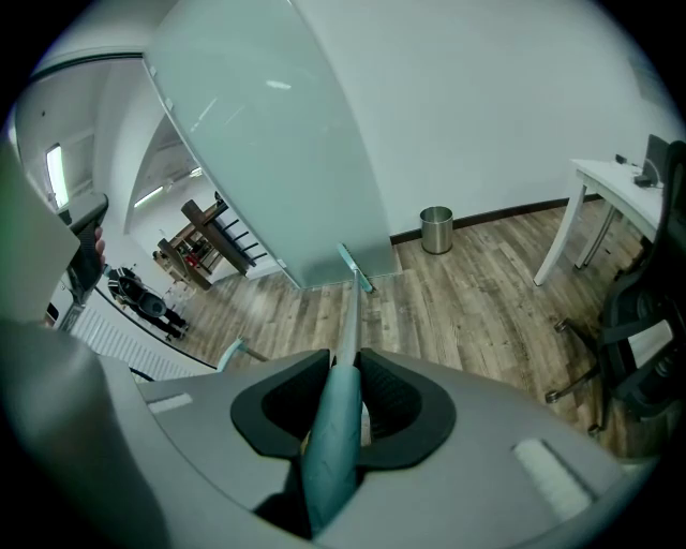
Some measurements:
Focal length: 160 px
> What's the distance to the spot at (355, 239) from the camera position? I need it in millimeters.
1003 millimeters, roughly.
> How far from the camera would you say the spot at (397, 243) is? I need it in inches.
That's 54.3 inches.
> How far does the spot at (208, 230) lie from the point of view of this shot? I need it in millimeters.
The depth is 1566 millimeters.
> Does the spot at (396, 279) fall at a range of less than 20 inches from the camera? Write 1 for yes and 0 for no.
0
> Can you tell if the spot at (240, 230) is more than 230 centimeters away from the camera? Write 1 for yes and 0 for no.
0
